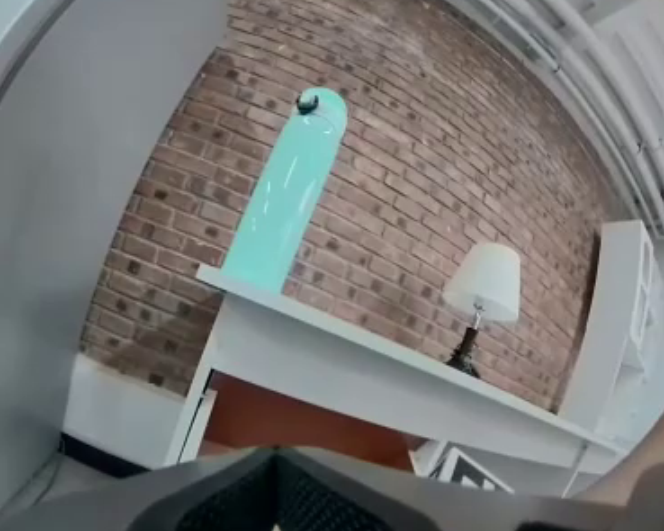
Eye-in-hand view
<question>Along the viewing direction, how far away is the spot at <355, 94> (mm)? Just the number.</question>
<answer>931</answer>
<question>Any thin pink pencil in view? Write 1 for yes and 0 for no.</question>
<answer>0</answer>
<question>What's the depth to the lamp (mm)? Just the number.</question>
<answer>649</answer>
